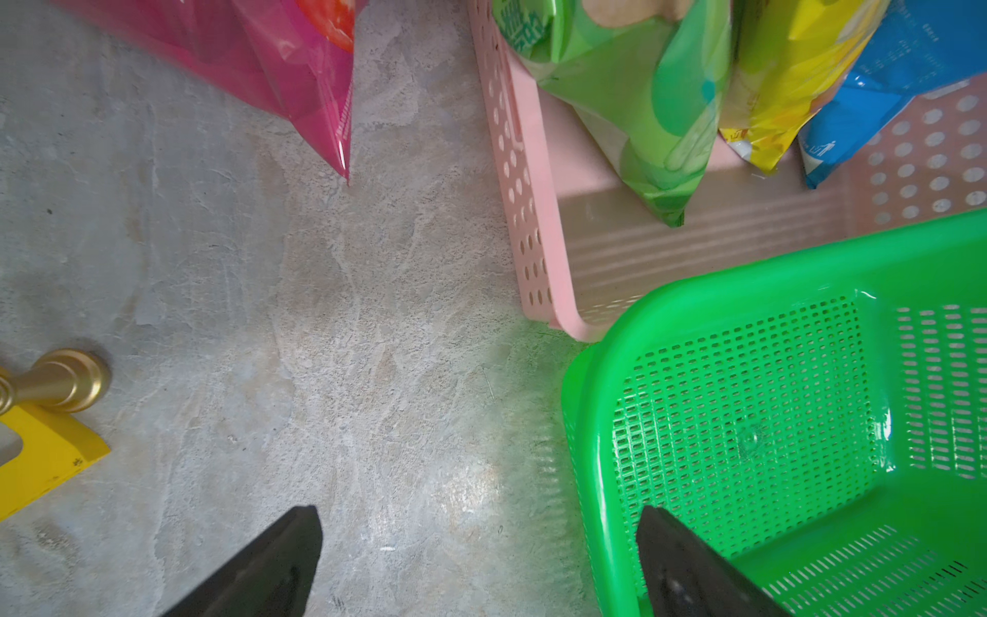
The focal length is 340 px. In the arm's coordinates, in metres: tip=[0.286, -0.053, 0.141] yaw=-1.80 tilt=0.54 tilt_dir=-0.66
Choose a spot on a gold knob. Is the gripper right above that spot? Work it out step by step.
Gold knob: pixel (77, 374)
Where the gripper would land: (434, 407)
Gap right in the image ~ -0.174 m
Gap up in the image ~ 0.028 m
Image right, in the arm's axes = (cos(yaw), sin(yaw)) = (cos(-1.80), sin(-1.80)) = (-0.227, -0.974)
Image up, in the arm's axes = (-sin(yaw), cos(yaw)) = (0.974, -0.227)
Move = gap right * image right + gap up * image up = -0.174 * (-0.227, -0.974) + 0.028 * (0.974, -0.227) = (0.067, 0.163) m
New position = tip + move = (0.286, -0.053) + (0.067, 0.163) = (0.353, 0.110) m
Distance to move = sqrt(0.067**2 + 0.163**2) = 0.176 m
Lined up (within 0.02 m)? 0.176 >= 0.02, so no
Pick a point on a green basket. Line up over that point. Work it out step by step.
Green basket: pixel (776, 403)
Where the gripper would land: (434, 407)
Gap right in the image ~ 0.270 m
Gap up in the image ~ -0.011 m
Image right, in the arm's axes = (cos(yaw), sin(yaw)) = (cos(-1.80), sin(-1.80)) = (-0.227, -0.974)
Image up, in the arm's axes = (-sin(yaw), cos(yaw)) = (0.974, -0.227)
Move = gap right * image right + gap up * image up = 0.270 * (-0.227, -0.974) + (-0.011) * (0.974, -0.227) = (-0.072, -0.260) m
New position = tip + move = (0.286, -0.053) + (-0.072, -0.260) = (0.214, -0.313) m
Distance to move = sqrt((-0.072)**2 + (-0.260)**2) = 0.270 m
Lined up before moving (within 0.02 m)? 0.270 >= 0.02, so no
